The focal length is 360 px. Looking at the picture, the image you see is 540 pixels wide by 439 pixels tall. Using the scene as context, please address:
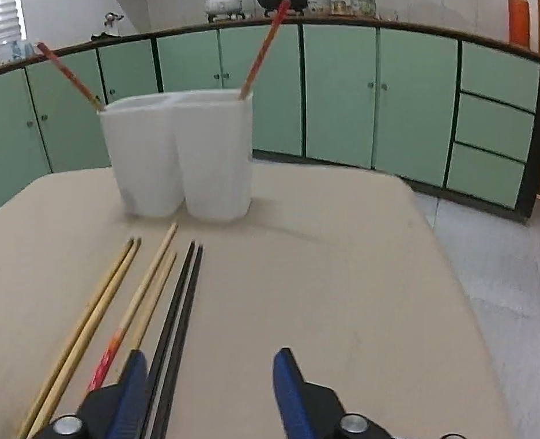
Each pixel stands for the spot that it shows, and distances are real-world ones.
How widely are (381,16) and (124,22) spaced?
181.2 centimetres

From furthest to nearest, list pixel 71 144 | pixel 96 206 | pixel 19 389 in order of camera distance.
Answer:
pixel 71 144 > pixel 96 206 > pixel 19 389

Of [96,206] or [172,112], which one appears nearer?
[172,112]

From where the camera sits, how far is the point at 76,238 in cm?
33.3

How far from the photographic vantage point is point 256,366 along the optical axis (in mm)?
200

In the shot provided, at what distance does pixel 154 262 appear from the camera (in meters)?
0.29

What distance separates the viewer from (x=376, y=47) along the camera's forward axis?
1.40m

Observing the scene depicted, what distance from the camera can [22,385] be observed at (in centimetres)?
17.1

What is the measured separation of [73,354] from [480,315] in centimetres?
108.6

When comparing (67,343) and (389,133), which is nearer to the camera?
(67,343)

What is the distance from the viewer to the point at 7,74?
3.713 ft

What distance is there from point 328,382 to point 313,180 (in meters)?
0.29

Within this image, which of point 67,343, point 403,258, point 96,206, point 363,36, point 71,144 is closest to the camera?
point 67,343

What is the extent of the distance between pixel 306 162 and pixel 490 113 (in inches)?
38.71

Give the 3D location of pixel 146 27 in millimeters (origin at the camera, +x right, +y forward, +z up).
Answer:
(-909, 2421, 1584)

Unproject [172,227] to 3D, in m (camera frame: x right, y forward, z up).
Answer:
(-0.095, 0.338, -0.007)

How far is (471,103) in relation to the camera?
130.3 cm

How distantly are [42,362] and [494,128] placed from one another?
5.513 feet

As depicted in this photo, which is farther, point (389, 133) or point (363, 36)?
point (389, 133)

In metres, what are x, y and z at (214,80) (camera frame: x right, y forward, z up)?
(-0.284, 1.873, 0.788)

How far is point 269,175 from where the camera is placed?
46.0cm

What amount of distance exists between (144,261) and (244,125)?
152 mm

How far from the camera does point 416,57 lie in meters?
1.33
